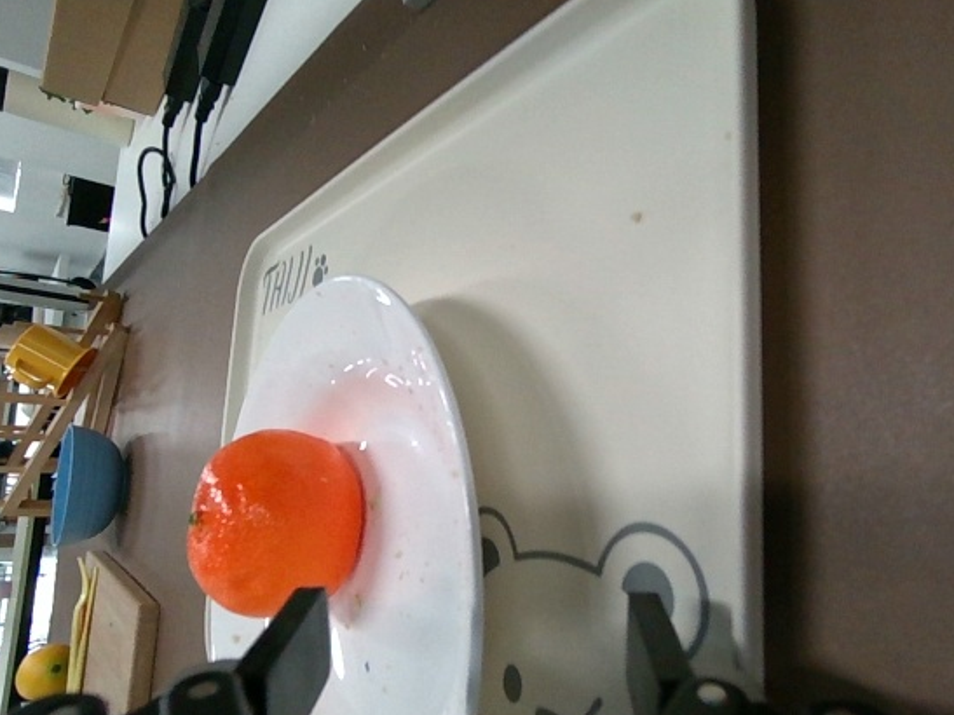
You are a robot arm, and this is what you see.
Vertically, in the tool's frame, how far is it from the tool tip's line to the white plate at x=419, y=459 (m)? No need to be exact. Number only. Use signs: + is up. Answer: 0.02
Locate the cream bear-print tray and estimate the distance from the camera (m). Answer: x=626, y=300, 0.18 m
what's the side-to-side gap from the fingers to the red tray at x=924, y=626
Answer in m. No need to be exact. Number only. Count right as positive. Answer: can't see any red tray
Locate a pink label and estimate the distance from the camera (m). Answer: not in the image
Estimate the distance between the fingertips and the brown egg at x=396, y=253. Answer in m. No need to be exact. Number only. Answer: brown egg not visible
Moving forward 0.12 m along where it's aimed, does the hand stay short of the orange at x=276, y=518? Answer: no
